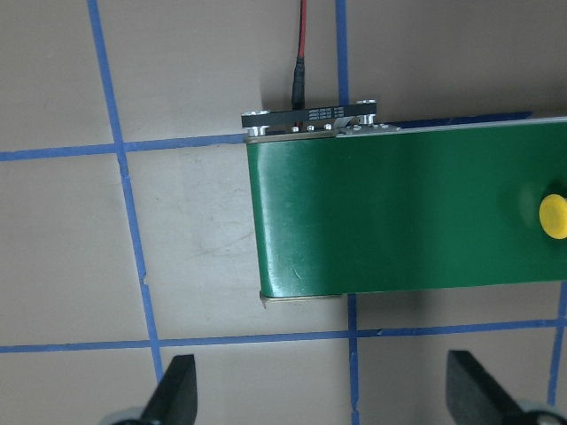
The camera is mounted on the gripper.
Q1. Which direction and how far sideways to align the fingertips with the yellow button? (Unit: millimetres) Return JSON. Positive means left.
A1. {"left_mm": -219}

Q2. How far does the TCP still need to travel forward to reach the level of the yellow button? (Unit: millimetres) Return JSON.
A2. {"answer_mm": 203}

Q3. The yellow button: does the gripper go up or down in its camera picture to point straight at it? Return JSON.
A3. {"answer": "up"}

